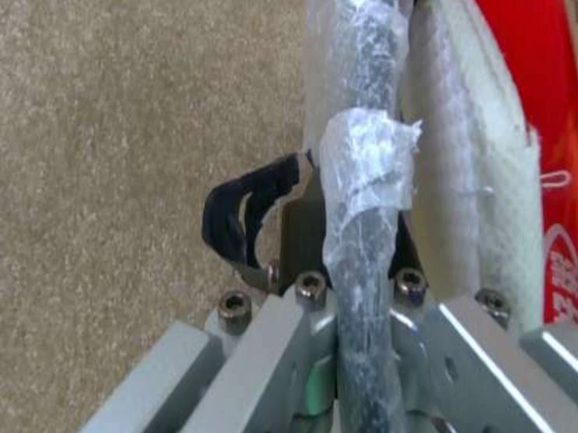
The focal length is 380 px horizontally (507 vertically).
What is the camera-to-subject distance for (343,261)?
103mm

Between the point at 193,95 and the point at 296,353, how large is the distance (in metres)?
0.30

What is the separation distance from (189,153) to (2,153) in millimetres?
137

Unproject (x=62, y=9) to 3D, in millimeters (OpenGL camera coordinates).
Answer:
(-196, 135, -326)

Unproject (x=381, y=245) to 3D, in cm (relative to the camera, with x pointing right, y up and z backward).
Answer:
(2.4, -0.6, -10.1)

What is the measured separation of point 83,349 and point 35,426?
0.143 feet

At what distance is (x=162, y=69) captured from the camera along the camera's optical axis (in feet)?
1.14

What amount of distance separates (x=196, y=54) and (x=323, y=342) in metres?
0.31

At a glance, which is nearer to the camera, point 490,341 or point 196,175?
point 490,341

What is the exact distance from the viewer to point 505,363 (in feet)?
0.24

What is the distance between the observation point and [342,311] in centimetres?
10.1

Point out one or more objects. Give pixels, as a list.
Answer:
- clear plastic bag (367, 115)

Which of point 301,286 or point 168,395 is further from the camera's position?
point 301,286

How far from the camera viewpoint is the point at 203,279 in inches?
12.49

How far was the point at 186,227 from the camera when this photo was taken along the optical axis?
322mm

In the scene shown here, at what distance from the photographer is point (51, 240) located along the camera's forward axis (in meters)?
0.28

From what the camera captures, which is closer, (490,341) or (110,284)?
(490,341)

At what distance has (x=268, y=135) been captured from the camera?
370 mm
